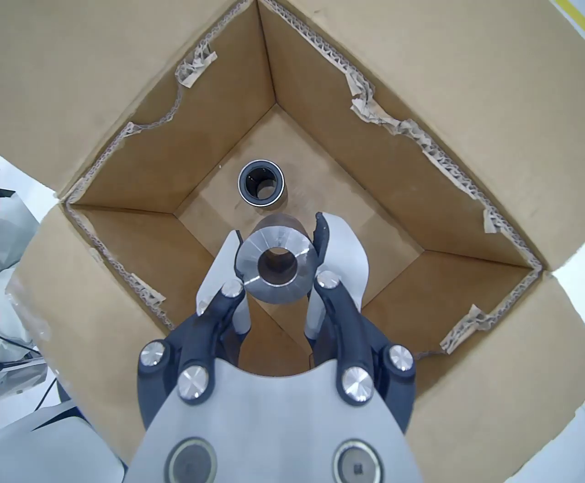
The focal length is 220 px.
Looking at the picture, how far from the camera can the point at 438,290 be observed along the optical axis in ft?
0.686

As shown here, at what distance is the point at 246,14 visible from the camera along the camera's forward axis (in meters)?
0.157

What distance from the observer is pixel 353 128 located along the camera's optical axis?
0.198 meters

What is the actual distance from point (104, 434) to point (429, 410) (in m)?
0.262

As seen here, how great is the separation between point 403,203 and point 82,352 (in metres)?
0.328

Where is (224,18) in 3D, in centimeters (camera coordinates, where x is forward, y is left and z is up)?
(15.2, 4.7, 15.8)

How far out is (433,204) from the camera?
190 millimetres

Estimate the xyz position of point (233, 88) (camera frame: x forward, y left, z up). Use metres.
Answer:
(0.214, 0.054, 0.144)

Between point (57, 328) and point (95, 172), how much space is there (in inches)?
5.19

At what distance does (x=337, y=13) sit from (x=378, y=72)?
0.164 feet

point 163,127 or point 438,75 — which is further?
point 163,127

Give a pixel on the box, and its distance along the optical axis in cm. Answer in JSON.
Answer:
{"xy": [411, 68], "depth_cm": 13.5}

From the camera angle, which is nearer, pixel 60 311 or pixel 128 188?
pixel 60 311

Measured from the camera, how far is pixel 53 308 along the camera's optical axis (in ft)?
0.535

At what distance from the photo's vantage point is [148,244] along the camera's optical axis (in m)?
0.213

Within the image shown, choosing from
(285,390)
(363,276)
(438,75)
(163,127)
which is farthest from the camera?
(163,127)

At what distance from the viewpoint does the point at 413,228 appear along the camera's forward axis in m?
0.267

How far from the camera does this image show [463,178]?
142mm
